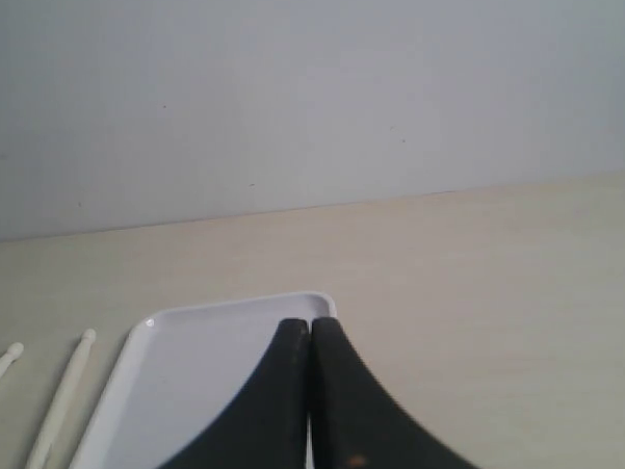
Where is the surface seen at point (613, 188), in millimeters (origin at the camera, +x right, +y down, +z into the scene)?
(368, -57, 638)

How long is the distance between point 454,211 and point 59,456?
1.574 feet

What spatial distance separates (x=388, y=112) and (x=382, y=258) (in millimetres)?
193

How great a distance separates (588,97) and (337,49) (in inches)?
12.06

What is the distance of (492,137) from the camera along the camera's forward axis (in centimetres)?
64.7

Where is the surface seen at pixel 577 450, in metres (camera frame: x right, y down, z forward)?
(0.163, 0.133, 0.326)

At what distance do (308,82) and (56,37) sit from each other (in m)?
0.300

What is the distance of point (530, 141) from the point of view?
649mm

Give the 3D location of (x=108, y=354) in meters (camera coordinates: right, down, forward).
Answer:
(-0.185, 0.108, 0.472)

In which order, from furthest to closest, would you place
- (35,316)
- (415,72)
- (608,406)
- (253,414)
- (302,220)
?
(302,220), (415,72), (35,316), (608,406), (253,414)

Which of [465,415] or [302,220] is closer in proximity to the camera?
[465,415]

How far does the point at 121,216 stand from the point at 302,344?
676 mm

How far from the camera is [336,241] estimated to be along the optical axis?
606 mm

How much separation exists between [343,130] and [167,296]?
29.5cm

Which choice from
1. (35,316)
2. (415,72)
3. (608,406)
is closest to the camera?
(608,406)

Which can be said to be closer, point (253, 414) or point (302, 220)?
point (253, 414)

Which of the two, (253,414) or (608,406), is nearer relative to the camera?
(253,414)

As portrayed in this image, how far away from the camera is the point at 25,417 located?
0.412 m

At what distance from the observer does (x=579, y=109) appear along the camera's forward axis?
62.6cm

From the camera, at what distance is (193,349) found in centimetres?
45.9

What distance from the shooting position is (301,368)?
93 millimetres

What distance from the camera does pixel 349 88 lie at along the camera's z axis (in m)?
0.619

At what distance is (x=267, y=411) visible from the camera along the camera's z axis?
7.9 cm
